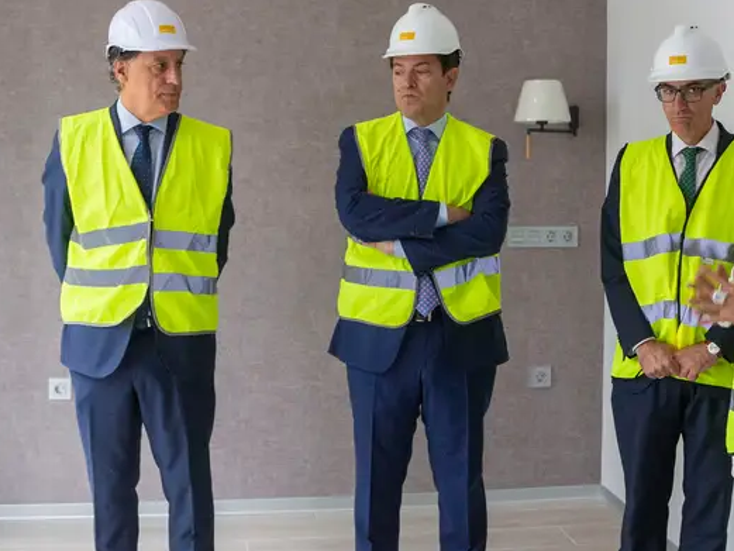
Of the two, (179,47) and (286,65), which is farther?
(286,65)

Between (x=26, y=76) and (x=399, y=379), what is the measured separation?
209 cm

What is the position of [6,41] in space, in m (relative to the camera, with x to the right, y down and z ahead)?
(-1.36, -0.88, 4.26)

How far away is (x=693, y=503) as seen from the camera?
3.03 m

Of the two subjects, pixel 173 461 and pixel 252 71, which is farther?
pixel 252 71

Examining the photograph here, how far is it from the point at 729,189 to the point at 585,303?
1701 mm

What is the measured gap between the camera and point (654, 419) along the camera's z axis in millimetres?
3049

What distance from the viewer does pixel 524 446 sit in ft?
15.3

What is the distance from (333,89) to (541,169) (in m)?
0.91

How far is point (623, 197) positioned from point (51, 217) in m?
1.57

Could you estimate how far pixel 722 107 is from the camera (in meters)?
3.64

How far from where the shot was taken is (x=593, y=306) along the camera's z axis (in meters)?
4.66

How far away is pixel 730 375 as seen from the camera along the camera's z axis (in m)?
2.97

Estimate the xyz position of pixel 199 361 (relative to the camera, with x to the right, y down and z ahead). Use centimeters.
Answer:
(-46, 23, 309)

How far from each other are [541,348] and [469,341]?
5.27 ft

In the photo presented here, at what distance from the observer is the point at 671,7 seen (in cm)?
398

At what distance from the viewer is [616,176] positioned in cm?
317

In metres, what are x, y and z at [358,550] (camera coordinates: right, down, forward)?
(-0.02, 0.77, 3.18)

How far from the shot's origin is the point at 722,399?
2982 millimetres

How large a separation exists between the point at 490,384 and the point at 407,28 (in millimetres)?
1023
